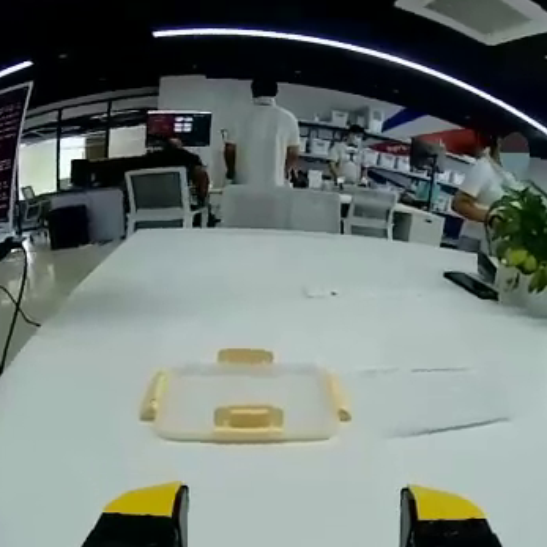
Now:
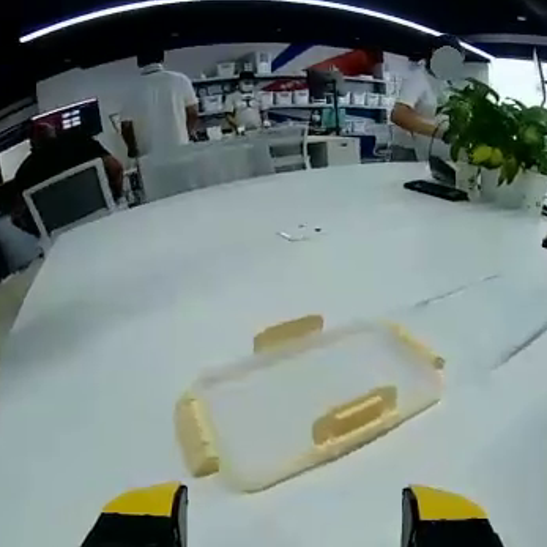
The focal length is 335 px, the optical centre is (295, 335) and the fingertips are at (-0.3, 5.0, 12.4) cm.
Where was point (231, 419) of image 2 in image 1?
[180, 396]
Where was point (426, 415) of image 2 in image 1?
[310, 445]
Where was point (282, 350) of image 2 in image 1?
[238, 368]
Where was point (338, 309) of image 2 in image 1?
[305, 355]
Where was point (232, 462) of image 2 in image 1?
[162, 418]
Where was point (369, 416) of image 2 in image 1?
[258, 423]
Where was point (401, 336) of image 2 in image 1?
[330, 386]
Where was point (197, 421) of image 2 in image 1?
[157, 386]
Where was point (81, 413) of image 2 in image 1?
[95, 362]
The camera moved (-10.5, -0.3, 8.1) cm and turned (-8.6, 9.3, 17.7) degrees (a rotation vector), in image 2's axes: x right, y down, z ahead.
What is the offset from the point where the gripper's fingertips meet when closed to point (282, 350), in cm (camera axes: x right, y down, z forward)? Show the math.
Same point in image 1: (238, 368)
Lens distortion: small
With the camera's turn undone = (238, 368) rotated by (8.6, -9.3, -17.7) degrees = (187, 343)
Parallax in x = 187 − 282 = -95 px
Pixels from centre = 187 − 295 = -108 px
Depth = (focal length × move right − pixels from centre × move ahead) / parallax = (335 × (-10.5) − (-108) × 8.1) / (-95) = (-3517.5 − (-874.8)) / (-95) = -2642.7 / (-95) = 27.8 cm
Right of the camera = (x − centre x) × depth / focal length = (282 − 295) × 27.8 / 335 = -1.1 cm
Down from the camera = (y − centre y) × depth / focal length = (350 − 335) × 27.8 / 335 = 1.2 cm
From the fingertips = (right, down, depth) − fingertips = (-1.1, 1.2, 27.8) − (-0.3, 5.0, 12.4) = (-0.8, -3.8, 15.4) cm
Between the fingers? no
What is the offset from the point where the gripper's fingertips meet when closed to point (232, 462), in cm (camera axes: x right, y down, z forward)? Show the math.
Same point in image 1: (162, 418)
Lens distortion: too large to triangulate
Estimated depth ≈ 20.0 cm
Right of the camera ≈ -4.0 cm
Down from the camera ≈ 8.1 cm
From the fingertips = (right, down, depth) − fingertips = (-4.0, 8.1, 20.0) − (-0.3, 5.0, 12.4) = (-3.7, 3.1, 7.6) cm
Between the fingers? no
